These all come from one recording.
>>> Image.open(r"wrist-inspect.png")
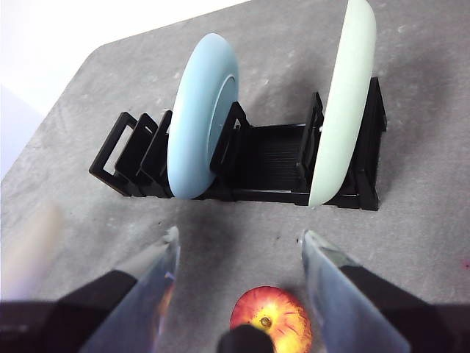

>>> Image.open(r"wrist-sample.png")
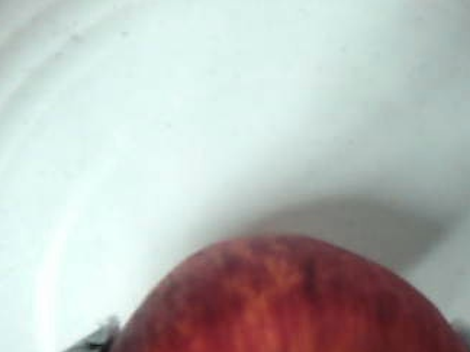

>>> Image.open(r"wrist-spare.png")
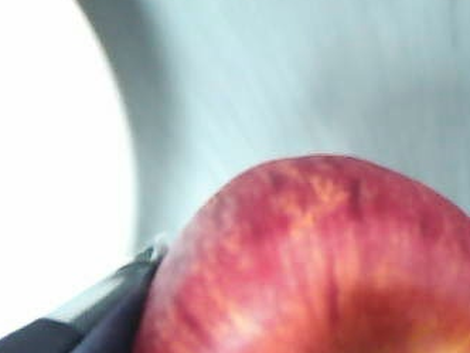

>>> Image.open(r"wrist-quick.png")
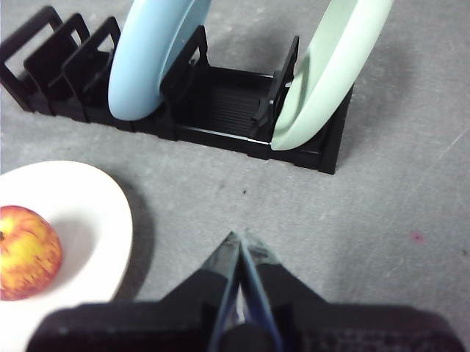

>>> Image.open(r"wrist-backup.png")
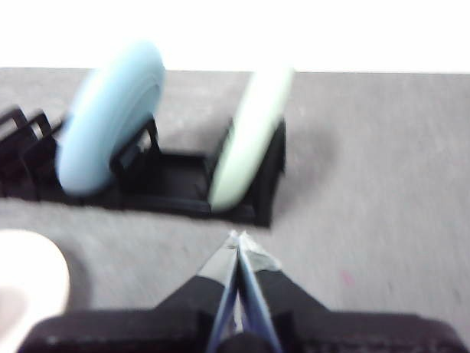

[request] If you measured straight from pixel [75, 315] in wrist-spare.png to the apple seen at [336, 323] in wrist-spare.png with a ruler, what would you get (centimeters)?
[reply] 4.0 cm
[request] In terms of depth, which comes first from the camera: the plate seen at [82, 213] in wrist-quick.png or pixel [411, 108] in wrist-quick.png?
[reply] The plate seen at [82, 213] in wrist-quick.png
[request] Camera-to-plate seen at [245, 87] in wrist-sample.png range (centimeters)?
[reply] 14.1 cm
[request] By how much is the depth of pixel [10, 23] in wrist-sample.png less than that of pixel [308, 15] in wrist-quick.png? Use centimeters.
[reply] 37.5 cm
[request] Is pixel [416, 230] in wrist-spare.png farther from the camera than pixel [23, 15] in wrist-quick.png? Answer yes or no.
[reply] No
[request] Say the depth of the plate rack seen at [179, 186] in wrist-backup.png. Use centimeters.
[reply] 44.8 cm
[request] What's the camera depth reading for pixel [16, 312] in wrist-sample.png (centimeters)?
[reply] 14.9 cm
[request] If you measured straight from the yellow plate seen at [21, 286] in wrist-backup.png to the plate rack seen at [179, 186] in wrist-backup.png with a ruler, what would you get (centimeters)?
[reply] 19.8 cm
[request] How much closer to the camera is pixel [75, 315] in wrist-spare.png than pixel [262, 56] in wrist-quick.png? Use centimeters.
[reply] 36.0 cm
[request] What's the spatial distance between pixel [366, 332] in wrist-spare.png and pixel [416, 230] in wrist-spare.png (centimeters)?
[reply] 1.7 cm
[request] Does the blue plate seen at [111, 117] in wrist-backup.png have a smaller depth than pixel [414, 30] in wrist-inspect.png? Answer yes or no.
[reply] Yes
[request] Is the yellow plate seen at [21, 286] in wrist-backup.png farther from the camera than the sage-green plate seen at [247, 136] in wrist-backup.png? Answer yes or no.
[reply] Yes
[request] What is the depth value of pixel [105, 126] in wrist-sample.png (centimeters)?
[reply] 14.3 cm
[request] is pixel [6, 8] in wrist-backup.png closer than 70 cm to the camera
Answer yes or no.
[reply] No
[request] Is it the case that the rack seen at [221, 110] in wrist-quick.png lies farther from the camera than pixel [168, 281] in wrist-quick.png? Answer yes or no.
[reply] Yes
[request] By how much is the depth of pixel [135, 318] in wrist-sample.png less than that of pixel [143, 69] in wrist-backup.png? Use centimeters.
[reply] 25.6 cm
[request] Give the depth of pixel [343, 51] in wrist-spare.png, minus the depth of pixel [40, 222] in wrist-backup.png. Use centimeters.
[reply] -21.5 cm
